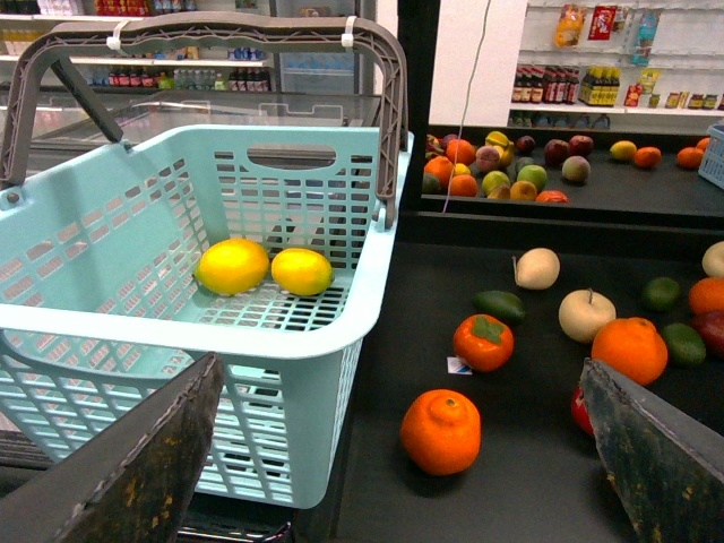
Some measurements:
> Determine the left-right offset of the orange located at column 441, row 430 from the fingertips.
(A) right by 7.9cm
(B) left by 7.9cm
A
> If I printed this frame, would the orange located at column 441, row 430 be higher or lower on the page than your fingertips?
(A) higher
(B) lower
B
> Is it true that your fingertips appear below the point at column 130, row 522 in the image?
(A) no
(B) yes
A
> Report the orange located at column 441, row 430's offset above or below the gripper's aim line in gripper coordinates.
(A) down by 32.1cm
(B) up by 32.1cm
A
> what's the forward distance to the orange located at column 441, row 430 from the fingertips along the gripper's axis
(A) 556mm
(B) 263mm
B
